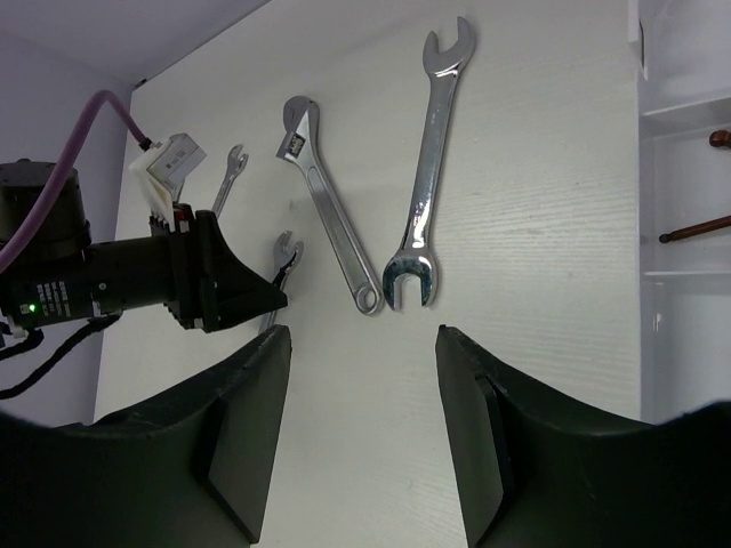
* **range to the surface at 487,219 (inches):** 12.1
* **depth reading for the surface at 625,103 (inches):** 10.2
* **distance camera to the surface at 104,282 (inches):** 12.7
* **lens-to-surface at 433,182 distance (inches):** 13.3
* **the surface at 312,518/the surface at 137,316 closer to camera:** surface at 312,518
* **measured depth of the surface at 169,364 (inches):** 23.0
